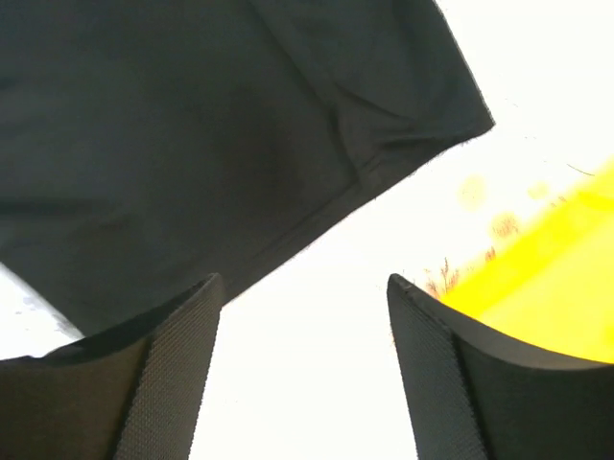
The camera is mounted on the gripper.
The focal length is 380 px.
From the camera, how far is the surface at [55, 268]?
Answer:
approximately 27.2 cm
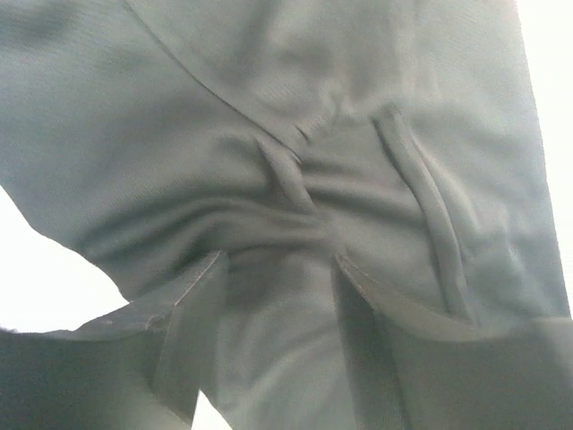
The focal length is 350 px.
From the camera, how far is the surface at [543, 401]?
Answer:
approximately 3.5 cm
